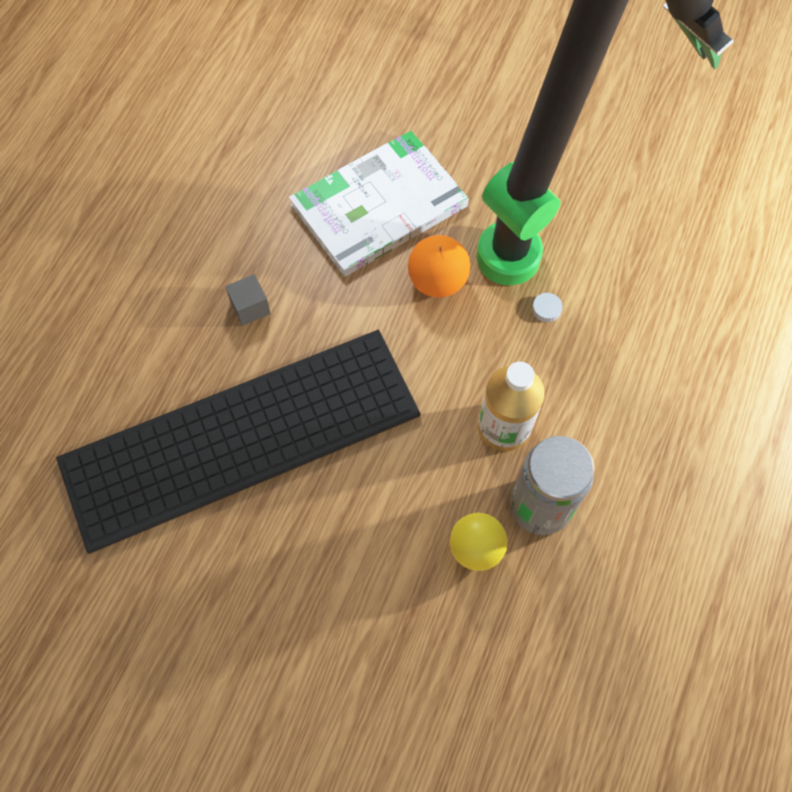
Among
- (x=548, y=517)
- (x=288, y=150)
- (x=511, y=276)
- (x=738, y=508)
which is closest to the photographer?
(x=548, y=517)

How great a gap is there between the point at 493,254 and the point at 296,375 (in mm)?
306

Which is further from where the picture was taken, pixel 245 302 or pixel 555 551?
pixel 245 302

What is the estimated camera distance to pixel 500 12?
1456 millimetres

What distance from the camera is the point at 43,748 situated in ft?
3.385

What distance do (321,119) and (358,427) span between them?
49.4cm

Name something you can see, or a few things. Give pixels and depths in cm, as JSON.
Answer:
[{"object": "jar", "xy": [551, 485], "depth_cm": 99.9}, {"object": "cap", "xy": [546, 307], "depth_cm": 123.9}]

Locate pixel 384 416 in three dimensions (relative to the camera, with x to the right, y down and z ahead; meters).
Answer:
(-0.014, 0.026, 1.170)

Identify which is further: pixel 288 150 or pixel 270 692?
pixel 288 150

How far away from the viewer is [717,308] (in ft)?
4.113

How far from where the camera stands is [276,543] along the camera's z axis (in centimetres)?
112.3

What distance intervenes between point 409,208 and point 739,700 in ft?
2.435

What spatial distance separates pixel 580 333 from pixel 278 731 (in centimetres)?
62.2

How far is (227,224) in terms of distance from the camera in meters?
1.300

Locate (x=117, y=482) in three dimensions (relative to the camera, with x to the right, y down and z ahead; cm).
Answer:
(-33.8, 10.5, 113.7)

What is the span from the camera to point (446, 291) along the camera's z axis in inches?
47.74

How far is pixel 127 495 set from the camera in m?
1.131

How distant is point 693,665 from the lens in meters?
1.071
